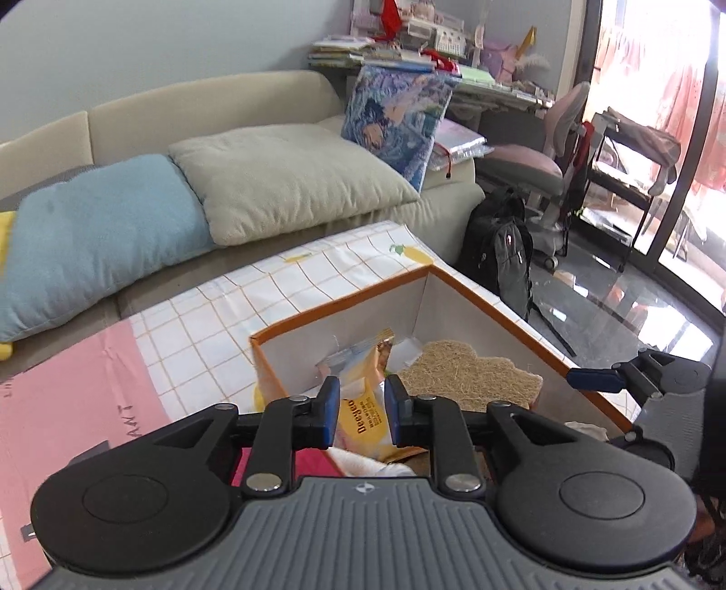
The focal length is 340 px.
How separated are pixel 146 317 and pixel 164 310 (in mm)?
29

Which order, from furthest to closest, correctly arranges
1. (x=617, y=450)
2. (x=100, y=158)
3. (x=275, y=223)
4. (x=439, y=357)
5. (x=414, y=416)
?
(x=100, y=158), (x=275, y=223), (x=439, y=357), (x=414, y=416), (x=617, y=450)

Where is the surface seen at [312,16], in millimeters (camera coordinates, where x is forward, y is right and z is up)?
(1063, -231, 1249)

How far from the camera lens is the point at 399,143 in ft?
2.54

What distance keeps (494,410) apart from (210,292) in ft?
1.46

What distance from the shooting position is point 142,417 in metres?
0.30

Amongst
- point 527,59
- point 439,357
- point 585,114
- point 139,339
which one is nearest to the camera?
point 439,357

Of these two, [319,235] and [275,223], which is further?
[319,235]

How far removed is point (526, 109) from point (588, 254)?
0.87 m

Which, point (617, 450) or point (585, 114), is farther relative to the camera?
point (585, 114)

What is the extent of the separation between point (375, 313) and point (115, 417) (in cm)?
31.9

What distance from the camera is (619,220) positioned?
5.471 ft

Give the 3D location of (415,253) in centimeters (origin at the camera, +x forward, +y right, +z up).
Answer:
(61.0, 9.2, 9.1)

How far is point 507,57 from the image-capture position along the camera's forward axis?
1.44 meters

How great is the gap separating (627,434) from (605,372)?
80 mm

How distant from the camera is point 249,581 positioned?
35 mm

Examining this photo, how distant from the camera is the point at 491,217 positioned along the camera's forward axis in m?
0.89

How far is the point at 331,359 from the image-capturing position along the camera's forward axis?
13.28 inches

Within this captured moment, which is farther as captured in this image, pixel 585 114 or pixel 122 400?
pixel 585 114

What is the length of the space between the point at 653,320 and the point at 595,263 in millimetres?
469

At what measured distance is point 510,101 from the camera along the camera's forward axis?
47.50 inches

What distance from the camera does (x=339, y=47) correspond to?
107.1 centimetres

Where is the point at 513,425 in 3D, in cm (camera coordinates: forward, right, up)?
(8.0, 3.9, -3.2)
